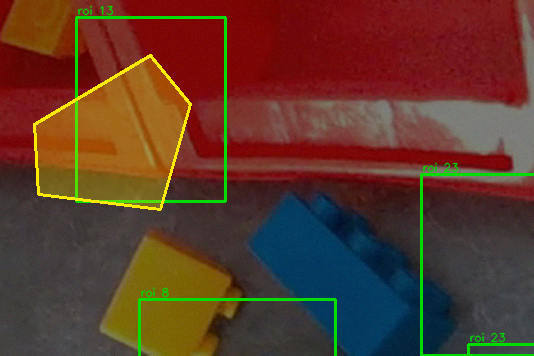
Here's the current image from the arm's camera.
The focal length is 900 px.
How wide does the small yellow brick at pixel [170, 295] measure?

To grasp the small yellow brick at pixel [170, 295], the gripper must open about 3 cm.

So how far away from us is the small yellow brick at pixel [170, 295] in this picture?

The small yellow brick at pixel [170, 295] appears at a camera distance of 26 cm.

